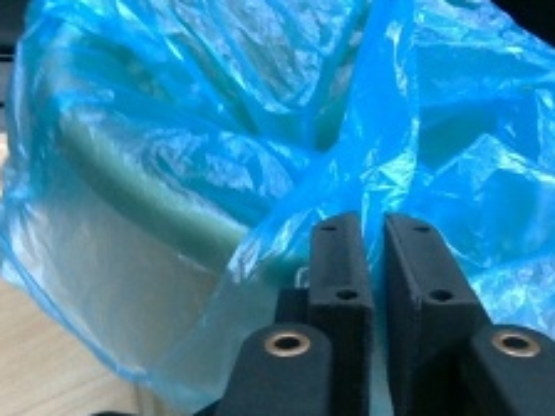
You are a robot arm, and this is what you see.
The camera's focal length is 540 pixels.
The estimated depth of the point at (318,78) from the camera is 23.1 centimeters.
Measured from the camera, the point at (83,169) sits behind the point at (315,397) by 6.9 centimeters.
The point at (278,97) lies at roughly 22.7 centimeters from the camera.
The point at (50,347) appears at a camera distance of 31.5 centimeters.
